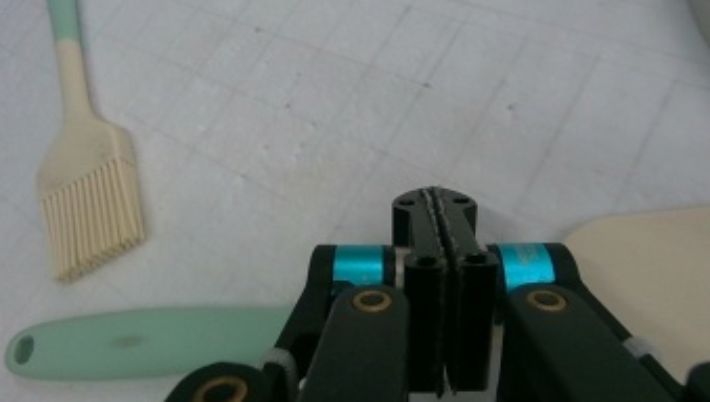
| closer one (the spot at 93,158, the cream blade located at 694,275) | The cream blade located at 694,275. |
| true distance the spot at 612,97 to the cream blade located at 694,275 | 47 millimetres. |
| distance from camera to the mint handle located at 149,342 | 126 millimetres. |
